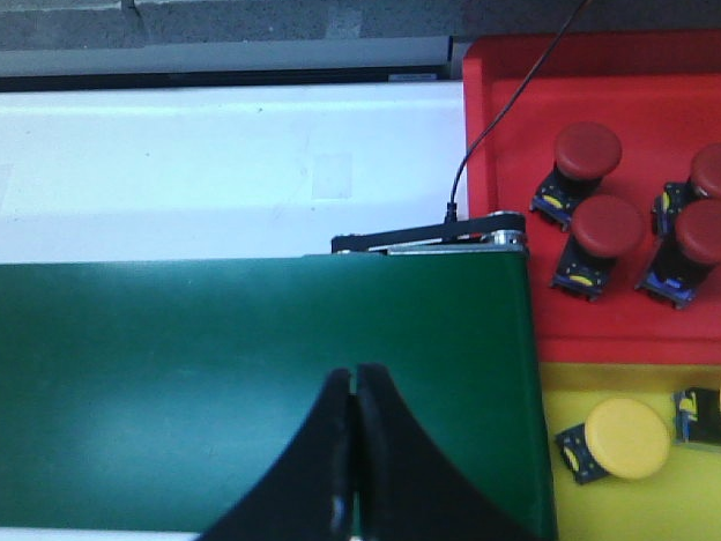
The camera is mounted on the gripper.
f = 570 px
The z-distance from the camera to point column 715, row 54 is 0.417 m.
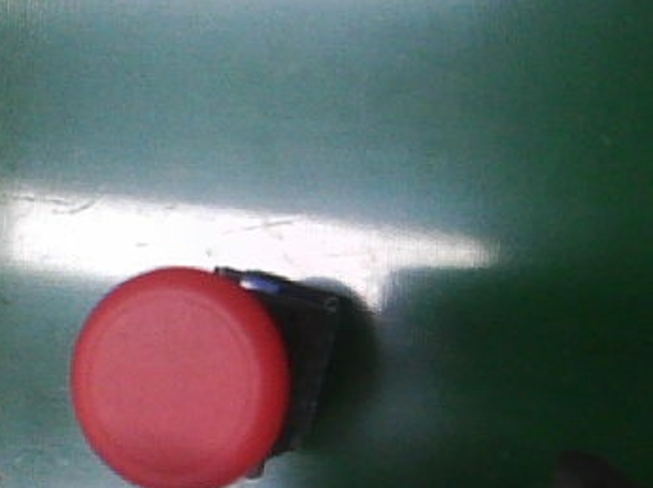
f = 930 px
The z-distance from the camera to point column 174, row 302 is 0.158 m.
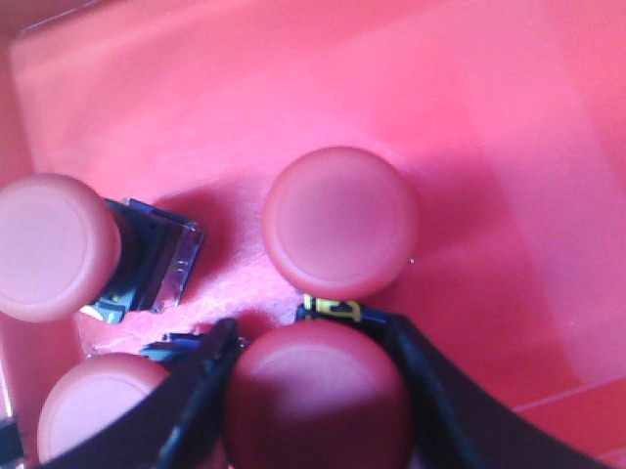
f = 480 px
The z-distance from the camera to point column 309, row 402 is 0.086 m.
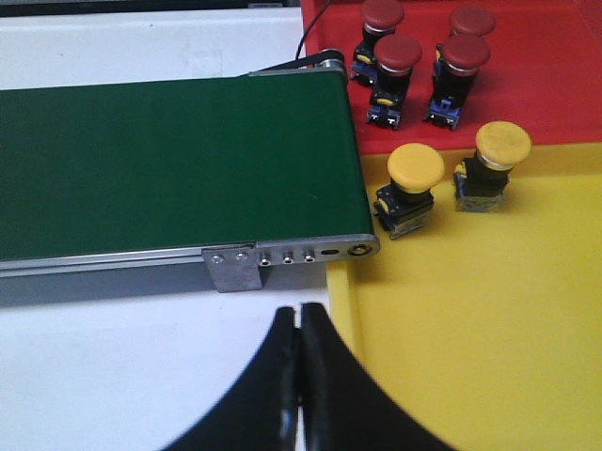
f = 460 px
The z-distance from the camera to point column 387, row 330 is 0.331 m.
